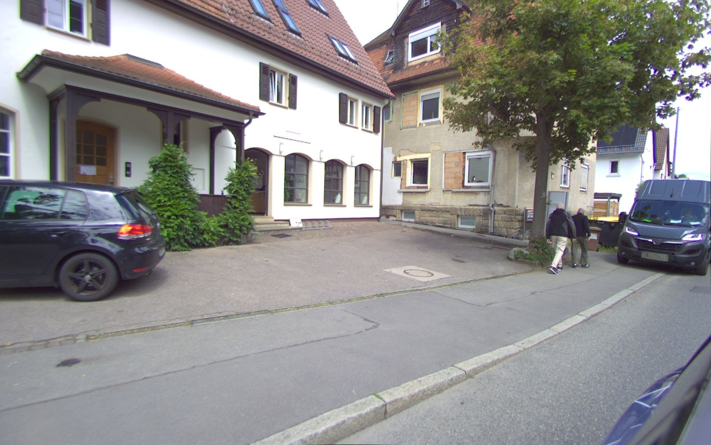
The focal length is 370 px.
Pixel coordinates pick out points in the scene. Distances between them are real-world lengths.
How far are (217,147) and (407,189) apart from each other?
11558mm

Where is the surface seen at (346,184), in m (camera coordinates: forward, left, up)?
(15.49, 0.19, 1.38)

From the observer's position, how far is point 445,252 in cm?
1064

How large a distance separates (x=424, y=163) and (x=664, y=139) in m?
44.7

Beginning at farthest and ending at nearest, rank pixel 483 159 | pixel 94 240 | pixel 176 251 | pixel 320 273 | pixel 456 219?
1. pixel 483 159
2. pixel 456 219
3. pixel 176 251
4. pixel 320 273
5. pixel 94 240

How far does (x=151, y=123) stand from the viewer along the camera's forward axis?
9391 millimetres

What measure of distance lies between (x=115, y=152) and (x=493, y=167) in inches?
569

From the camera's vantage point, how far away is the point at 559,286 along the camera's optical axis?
295 inches

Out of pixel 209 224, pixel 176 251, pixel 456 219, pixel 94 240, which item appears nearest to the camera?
pixel 94 240

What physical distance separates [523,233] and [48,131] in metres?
16.1

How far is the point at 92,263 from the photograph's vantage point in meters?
4.81

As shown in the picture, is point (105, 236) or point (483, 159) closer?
point (105, 236)

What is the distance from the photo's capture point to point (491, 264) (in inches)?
367

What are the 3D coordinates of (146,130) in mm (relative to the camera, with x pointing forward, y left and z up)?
(9284, 5168, 2128)

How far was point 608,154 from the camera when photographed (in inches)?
1415

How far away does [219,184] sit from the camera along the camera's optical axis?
35.8 feet

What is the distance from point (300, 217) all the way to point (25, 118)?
25.9 feet

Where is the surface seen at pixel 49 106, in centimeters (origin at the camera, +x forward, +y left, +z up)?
(777, 638, 227)

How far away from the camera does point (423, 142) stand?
19.2 m

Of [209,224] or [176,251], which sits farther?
[209,224]

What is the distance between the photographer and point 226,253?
8.23m

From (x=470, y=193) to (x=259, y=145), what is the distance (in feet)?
33.9

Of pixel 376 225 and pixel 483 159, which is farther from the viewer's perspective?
pixel 483 159
